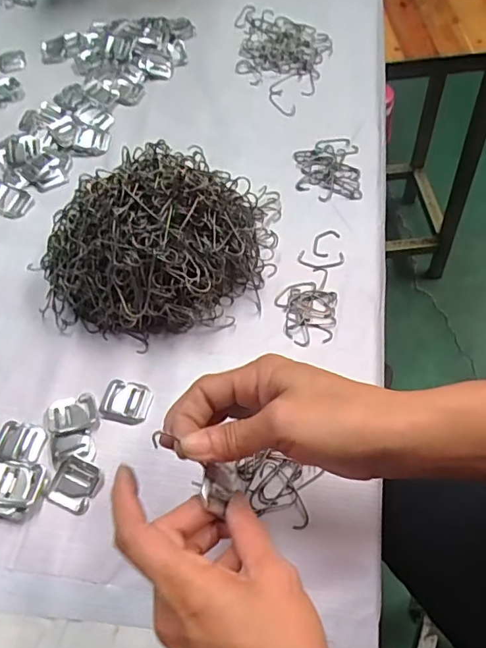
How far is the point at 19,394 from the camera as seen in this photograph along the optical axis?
406 mm

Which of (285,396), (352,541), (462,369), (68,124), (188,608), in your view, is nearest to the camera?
(188,608)

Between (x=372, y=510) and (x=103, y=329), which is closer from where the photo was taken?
(x=372, y=510)

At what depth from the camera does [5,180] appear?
20.95 inches

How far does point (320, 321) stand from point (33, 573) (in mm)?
272

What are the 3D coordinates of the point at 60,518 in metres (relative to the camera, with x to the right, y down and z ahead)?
(-0.124, 0.133, 0.350)

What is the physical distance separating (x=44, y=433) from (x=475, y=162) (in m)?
1.127

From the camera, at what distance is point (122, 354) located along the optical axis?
416 mm

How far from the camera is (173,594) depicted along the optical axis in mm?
215

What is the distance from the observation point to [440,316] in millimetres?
1363

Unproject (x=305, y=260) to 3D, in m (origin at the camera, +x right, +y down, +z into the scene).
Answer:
(0.056, -0.055, 0.452)

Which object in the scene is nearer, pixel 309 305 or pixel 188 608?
pixel 188 608

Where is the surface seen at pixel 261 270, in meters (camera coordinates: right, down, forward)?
(0.017, -0.045, 0.445)

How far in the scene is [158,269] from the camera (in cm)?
38.7

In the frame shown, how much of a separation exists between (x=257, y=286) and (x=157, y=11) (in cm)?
44.1

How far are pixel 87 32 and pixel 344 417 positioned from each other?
0.625m

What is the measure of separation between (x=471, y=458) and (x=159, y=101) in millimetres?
500

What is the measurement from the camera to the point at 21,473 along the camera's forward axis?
36.4 cm

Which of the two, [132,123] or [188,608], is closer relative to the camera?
[188,608]

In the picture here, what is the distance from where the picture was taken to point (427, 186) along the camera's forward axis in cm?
137.1

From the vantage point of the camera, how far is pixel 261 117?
55.7 centimetres

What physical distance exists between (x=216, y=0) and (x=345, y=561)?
66.7 cm

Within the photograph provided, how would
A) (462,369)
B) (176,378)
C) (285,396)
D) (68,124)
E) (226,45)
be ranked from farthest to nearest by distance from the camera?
(462,369) → (226,45) → (68,124) → (176,378) → (285,396)
